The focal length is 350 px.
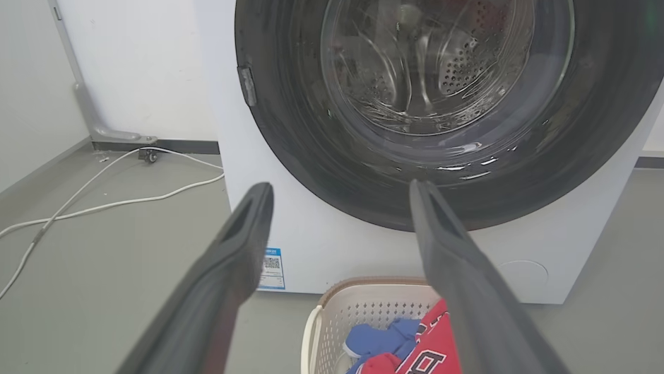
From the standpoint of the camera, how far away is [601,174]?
0.473 metres

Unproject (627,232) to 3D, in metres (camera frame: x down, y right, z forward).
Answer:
(0.121, 0.762, 0.829)

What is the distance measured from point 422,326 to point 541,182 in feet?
0.895

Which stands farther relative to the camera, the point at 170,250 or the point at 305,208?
the point at 170,250

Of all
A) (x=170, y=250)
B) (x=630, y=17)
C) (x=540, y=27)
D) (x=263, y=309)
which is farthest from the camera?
(x=170, y=250)

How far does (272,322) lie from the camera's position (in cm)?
67.3

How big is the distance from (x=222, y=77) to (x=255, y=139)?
9.6cm

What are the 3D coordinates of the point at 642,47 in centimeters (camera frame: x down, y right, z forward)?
(-15.3, 34.1, 33.7)

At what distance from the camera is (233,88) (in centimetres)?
46.1

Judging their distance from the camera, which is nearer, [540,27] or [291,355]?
[540,27]

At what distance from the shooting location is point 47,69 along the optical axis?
1019 millimetres

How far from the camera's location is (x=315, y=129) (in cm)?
46.0

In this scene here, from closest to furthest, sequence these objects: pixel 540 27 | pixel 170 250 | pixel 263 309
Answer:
pixel 540 27 < pixel 263 309 < pixel 170 250

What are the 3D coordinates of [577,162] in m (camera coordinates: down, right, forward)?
(-0.030, 0.319, 0.422)

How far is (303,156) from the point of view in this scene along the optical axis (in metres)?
0.472

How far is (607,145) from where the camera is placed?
0.401 metres

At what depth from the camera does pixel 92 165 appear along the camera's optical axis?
47.23 inches

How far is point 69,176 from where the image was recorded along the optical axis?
114.0 cm

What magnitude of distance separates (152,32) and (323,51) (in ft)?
2.736

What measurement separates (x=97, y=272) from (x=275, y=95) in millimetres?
652

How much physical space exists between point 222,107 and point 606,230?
0.950 metres

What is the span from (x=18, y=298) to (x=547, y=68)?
1059 mm

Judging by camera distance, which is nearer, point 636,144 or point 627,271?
point 636,144
